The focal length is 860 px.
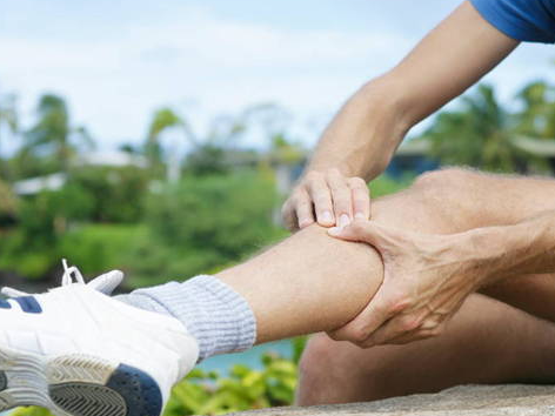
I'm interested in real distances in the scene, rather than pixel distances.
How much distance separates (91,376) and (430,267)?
1.91 feet

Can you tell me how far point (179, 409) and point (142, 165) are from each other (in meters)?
40.9

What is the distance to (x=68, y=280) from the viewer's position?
52.7 inches

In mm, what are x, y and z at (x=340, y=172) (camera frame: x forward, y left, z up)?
(1843, -136, 77)

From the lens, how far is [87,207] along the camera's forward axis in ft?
121

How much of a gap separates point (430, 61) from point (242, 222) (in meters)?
26.9

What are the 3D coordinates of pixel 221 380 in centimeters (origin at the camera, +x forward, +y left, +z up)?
(266, 17, -53)

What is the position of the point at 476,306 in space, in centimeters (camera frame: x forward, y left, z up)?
(182, -43, -21)

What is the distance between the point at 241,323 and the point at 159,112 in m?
46.0

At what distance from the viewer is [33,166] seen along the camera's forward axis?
1736 inches

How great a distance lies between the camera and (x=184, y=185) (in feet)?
100

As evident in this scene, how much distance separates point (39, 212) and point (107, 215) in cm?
540

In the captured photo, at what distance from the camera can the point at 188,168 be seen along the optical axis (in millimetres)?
41217

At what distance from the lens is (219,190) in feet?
97.9

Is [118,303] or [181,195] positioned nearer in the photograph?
[118,303]

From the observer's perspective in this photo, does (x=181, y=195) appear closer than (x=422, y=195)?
No

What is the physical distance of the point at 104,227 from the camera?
36977 millimetres

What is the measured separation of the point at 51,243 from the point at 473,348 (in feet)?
109

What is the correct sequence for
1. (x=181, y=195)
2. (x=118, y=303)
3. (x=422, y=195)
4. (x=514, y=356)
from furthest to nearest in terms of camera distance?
(x=181, y=195), (x=514, y=356), (x=422, y=195), (x=118, y=303)

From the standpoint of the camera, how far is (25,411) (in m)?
2.38

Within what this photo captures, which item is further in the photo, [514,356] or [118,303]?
[514,356]

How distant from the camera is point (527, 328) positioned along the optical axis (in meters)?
1.79

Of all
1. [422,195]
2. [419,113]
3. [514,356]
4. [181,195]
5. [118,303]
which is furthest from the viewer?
[181,195]
